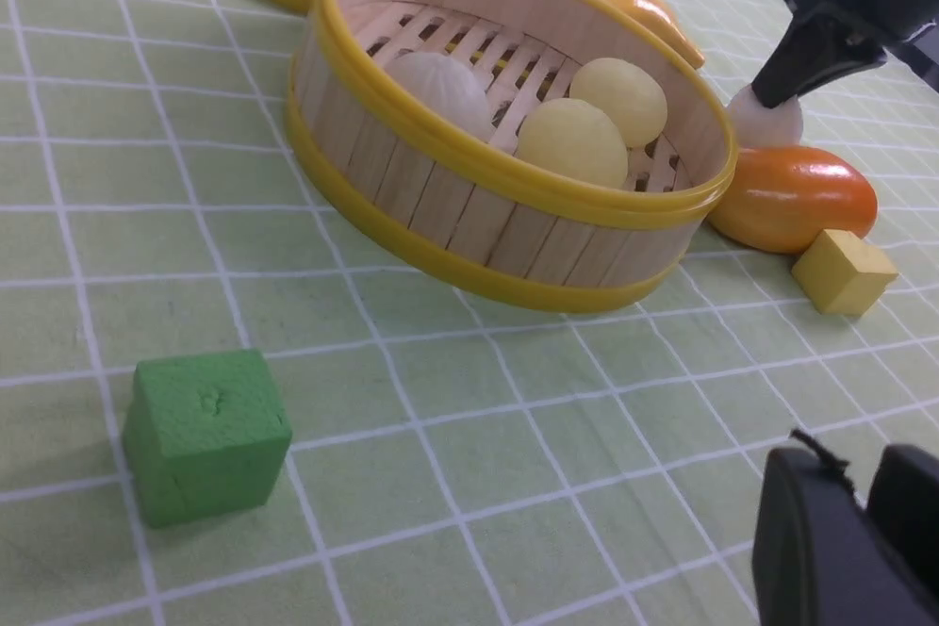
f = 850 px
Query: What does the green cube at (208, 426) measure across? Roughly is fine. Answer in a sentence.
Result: The real width of the green cube at (208, 426) is roughly 5 centimetres.
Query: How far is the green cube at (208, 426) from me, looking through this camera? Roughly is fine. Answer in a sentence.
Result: The green cube at (208, 426) sits 23 centimetres from the camera.
